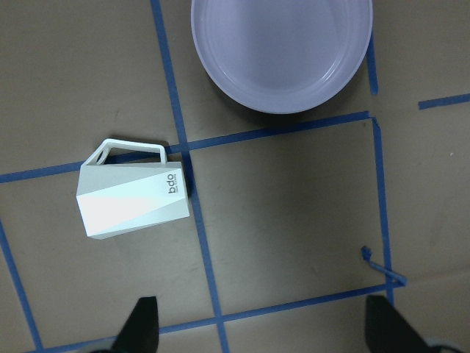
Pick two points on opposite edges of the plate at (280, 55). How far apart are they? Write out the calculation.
Physical size: about 18.3 cm
Opposite edges: (199, 56), (363, 56)
Size in the image = 363 - 199 = 164 px
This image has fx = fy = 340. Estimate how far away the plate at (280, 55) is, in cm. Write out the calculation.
Depth = focal length * physical size / size in the image = 340 * 18.3 / 164 = 37.9 cm
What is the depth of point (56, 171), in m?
0.404
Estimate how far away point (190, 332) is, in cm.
46.2
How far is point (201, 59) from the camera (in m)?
0.367
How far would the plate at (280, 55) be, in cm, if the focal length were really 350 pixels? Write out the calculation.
Depth = focal length * physical size / size in the image = 350 * 18.3 / 164 = 39.1 cm
